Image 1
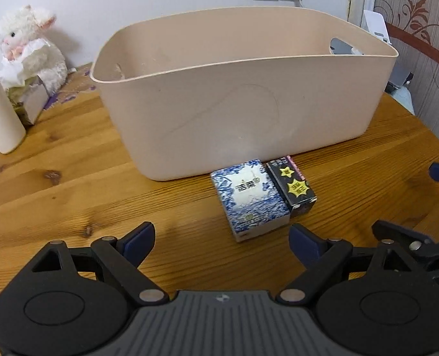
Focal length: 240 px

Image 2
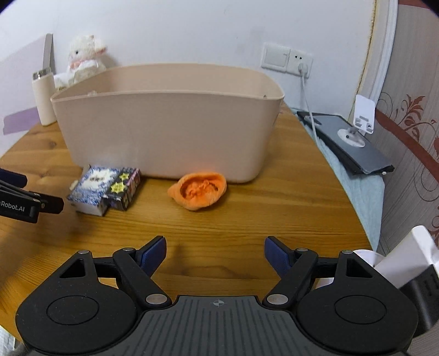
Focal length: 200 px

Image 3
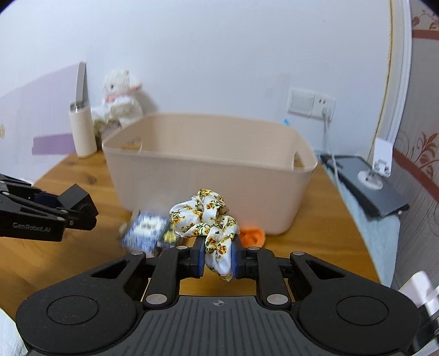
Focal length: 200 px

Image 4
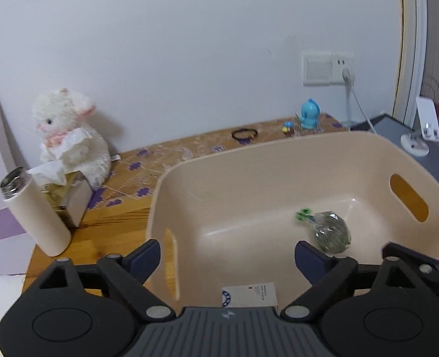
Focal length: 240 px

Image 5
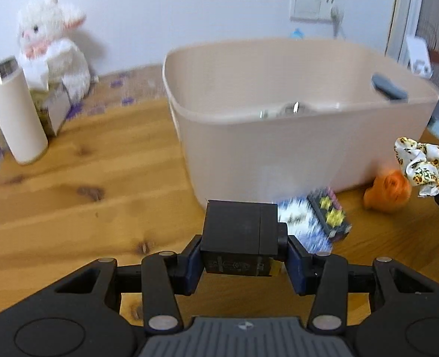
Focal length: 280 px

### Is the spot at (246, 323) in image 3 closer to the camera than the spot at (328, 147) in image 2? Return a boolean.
True

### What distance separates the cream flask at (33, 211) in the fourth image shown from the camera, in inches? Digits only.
10.8

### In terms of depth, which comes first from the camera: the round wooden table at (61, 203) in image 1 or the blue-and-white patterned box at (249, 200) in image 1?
blue-and-white patterned box

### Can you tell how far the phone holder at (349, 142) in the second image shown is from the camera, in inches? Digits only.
19.7

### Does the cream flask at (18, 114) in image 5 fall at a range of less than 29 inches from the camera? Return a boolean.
True

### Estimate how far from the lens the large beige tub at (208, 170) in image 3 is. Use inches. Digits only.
9.1

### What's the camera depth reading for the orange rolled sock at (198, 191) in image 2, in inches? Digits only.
8.9

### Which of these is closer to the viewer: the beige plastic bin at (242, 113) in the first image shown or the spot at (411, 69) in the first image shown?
beige plastic bin at (242, 113) in the first image shown

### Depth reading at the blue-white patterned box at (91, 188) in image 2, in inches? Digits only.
8.1

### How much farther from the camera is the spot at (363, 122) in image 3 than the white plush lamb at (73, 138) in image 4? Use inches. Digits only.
8.6

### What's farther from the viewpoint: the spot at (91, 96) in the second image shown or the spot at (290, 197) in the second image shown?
spot at (290, 197) in the second image shown

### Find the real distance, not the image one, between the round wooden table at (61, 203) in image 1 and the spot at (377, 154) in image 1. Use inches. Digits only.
14.5

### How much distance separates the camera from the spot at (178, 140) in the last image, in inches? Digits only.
14.9

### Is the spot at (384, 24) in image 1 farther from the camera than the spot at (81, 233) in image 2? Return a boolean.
True

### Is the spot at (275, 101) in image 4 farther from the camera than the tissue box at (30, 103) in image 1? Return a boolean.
True

